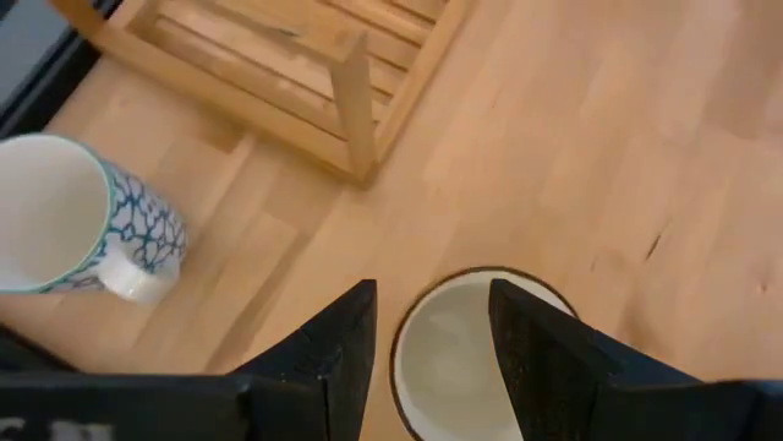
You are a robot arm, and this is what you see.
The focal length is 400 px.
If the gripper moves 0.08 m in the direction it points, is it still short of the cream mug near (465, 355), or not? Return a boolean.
true
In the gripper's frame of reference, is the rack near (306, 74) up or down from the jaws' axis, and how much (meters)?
The TCP, moving up or down in the end effector's frame to center on the rack near (306, 74), needs to go 0.061 m up.
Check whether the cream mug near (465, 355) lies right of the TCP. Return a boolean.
true
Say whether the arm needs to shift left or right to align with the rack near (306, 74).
Easy: left.
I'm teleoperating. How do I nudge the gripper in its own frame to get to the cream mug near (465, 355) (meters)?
It's 0.042 m right, 0.136 m down and 0.147 m forward in the gripper's frame.
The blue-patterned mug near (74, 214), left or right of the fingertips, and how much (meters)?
My estimate is 0.186 m left.
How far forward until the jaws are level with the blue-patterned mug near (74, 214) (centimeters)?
Estimated 10.6 cm.
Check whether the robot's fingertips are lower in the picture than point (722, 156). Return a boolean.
True.
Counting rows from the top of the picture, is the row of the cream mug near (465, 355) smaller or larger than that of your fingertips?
The row number is larger for the cream mug near (465, 355).
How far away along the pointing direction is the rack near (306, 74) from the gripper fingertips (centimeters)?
25.8 cm in the pointing direction.
